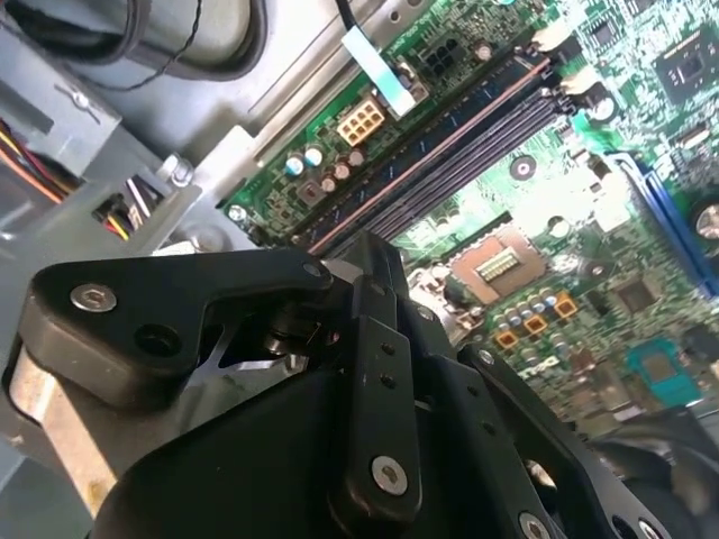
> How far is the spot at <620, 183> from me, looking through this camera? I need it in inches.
Maybe 8.1 in.
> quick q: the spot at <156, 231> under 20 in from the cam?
yes
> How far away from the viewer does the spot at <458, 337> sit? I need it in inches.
That's 10.1 in.
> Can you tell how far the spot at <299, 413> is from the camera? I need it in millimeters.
Roughly 75 mm.
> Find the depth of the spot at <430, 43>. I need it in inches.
About 6.9 in.
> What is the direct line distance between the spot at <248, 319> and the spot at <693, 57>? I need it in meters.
Close to 0.199 m.
